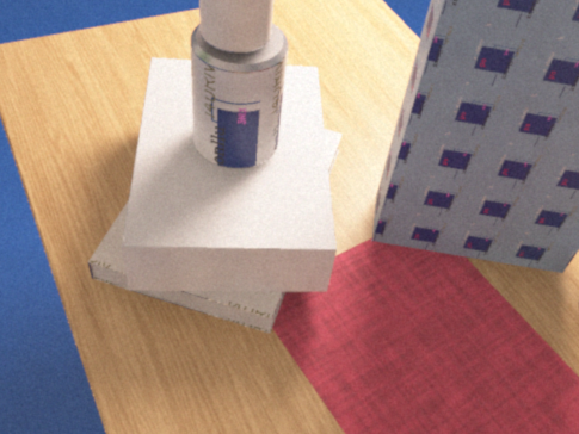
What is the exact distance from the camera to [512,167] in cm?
53.0

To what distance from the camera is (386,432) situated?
51.1 cm

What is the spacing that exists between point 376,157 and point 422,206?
0.137m

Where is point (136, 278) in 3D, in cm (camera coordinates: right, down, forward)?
(-12.2, 4.9, 53.1)

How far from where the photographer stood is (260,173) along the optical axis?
1.831 feet

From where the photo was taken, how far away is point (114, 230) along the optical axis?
582 millimetres

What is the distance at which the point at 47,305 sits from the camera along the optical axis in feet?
4.060

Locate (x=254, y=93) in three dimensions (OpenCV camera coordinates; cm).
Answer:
(-2.6, -9.3, 49.3)

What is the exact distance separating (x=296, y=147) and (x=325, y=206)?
0.072 meters

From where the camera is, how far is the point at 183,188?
539 mm

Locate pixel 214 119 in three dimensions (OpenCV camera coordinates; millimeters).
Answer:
(-59, -76, 516)

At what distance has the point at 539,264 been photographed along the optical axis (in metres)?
0.619

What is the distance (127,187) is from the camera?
0.647 m

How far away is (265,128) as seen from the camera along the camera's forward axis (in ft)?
1.735

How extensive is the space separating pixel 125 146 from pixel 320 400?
0.333 metres
